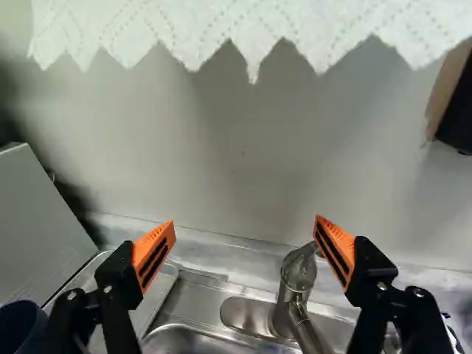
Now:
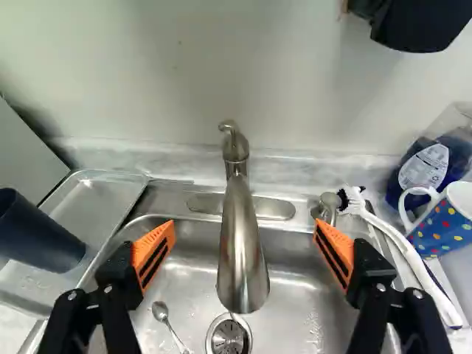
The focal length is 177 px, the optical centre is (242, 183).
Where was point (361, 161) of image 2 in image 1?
[442, 279]
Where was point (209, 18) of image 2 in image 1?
[279, 135]
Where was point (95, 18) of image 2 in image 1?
[165, 125]
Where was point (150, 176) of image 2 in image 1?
[180, 264]
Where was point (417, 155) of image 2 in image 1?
out of view
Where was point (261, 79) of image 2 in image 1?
[326, 188]
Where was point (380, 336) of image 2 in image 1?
on the gripper
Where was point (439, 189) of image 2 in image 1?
out of view
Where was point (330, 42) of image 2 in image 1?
[412, 163]
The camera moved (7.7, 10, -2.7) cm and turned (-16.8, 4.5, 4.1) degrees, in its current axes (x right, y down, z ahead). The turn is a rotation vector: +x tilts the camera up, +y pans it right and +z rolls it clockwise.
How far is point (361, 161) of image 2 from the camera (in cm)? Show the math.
Match in image 1: (442, 279)
Lens distortion: too large to triangulate
Depth: about 39.3 cm
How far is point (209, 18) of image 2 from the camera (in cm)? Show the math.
Match in image 1: (279, 135)
Lens distortion: small
Without the rotation = (279, 135) rotated by (16.8, -4.5, -4.1) degrees = (263, 71)
Disparity in x = 263 - 209 = 54 px
Pixels from centre = 263 - 242 = 21 px
Depth = (focal length * move right - pixels from centre * move ahead) / disparity = (177 * 7.7 - 21 * (-2.7)) / 54 = (1362.9 - (-56.7)) / 54 = 1419.6 / 54 = 26.3 cm
